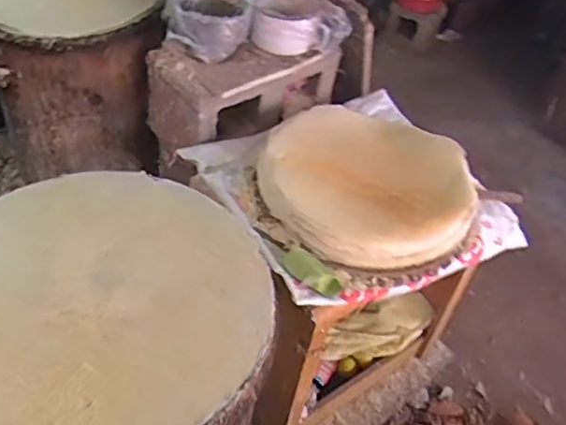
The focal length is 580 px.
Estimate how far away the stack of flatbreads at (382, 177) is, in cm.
106.0
